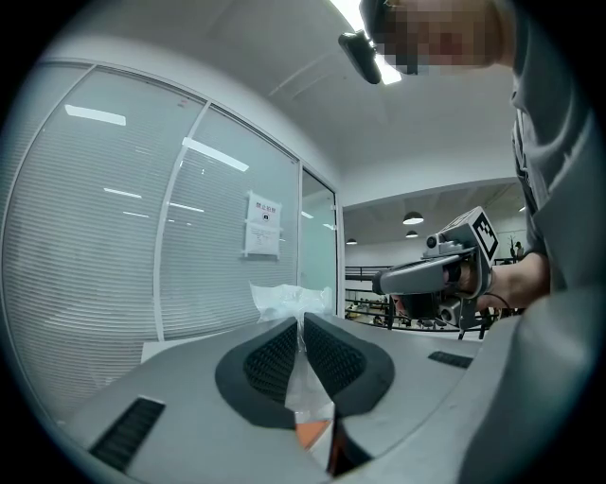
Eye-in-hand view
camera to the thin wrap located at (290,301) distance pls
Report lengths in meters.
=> Approximately 0.11 metres.
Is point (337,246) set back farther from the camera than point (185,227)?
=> Yes.
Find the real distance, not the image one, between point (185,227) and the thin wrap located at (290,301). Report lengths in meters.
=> Approximately 0.86 metres.
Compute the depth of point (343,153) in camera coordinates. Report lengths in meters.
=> Approximately 2.34 metres.
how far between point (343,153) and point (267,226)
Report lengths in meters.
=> Approximately 2.19 metres.
